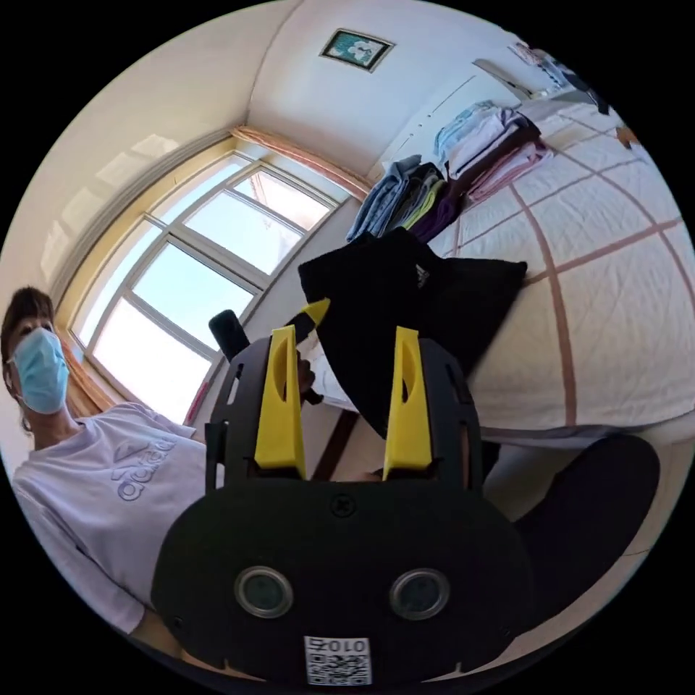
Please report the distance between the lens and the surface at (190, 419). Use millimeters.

1153

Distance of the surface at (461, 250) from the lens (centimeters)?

34.0

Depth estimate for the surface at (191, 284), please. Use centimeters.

131.1

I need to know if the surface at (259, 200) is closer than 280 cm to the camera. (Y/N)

Y

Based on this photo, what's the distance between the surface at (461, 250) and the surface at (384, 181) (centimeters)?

31.9

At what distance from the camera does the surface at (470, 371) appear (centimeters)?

21.8

